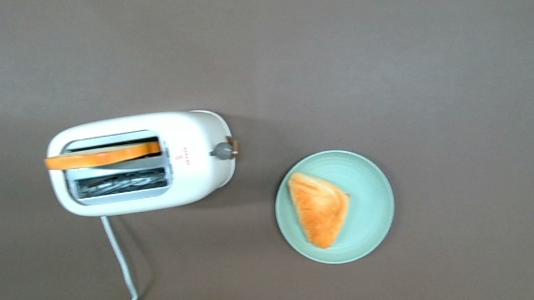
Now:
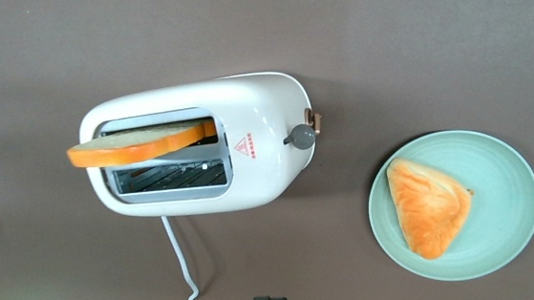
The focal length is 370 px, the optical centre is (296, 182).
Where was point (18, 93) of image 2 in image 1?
out of view
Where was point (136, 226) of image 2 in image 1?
[79, 242]
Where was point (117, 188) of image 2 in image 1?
[77, 194]
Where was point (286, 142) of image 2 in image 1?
[211, 155]
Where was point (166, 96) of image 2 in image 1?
[123, 122]
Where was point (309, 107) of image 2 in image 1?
[229, 135]
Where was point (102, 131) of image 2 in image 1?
[68, 149]
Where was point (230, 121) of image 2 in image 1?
[171, 139]
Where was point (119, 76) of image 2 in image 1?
[73, 113]
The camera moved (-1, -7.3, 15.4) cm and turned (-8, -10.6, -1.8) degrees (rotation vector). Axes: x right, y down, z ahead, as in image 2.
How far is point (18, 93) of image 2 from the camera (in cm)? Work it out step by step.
In image 1: out of view, so can't triangulate
Depth by eye ~ 57.9 cm
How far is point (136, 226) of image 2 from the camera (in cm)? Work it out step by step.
In image 1: (79, 242)
Lens distortion: small
Without the rotation = (79, 242) rotated by (8, 10.6, 1.8) degrees = (164, 182)
Shift in y = 182 - 226 = -44 px
Pixels from centre = 182 - 182 = 0 px
Depth = (focal length * move down - pixels from centre * move ahead) / shift = (370 * (-7.3) - 0 * 15.4) / (-44) = (-2701 - 0) / (-44) = -2701 / (-44) = 61.4 cm
